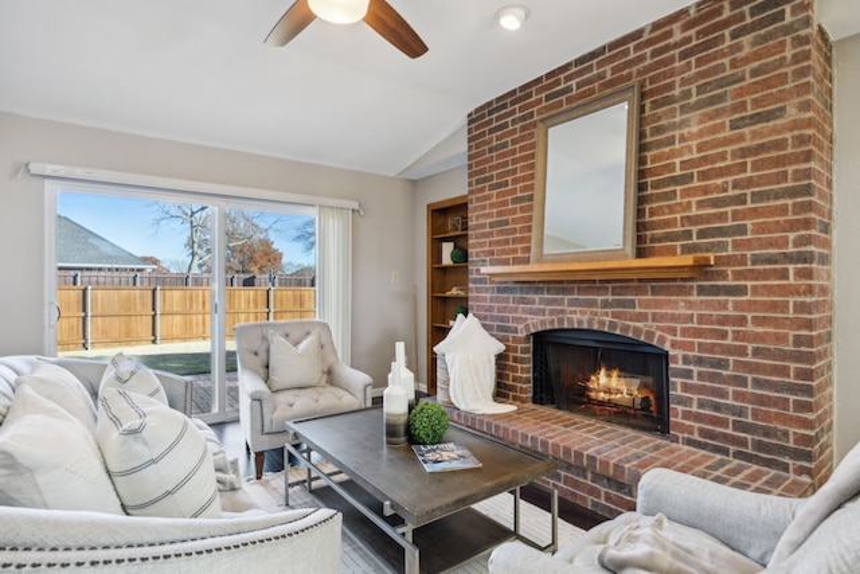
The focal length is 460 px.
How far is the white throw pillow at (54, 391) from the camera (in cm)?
141.8
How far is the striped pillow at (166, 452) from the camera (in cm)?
107.4
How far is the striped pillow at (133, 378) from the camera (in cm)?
186.5
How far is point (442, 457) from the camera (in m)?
1.841
